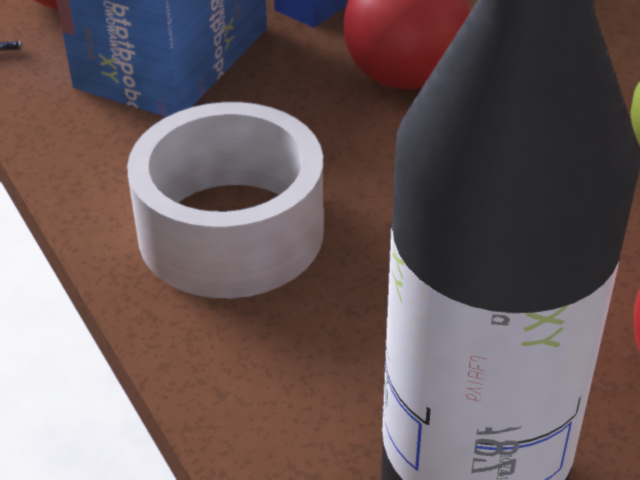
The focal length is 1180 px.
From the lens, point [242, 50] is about 73.3 cm away.
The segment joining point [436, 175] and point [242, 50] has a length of 40.4 cm.
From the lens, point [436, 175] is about 35.0 cm away.
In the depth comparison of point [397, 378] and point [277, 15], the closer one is point [397, 378].
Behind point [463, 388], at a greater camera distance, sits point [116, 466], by 119.7 cm.
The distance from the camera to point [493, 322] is 37.1 cm.
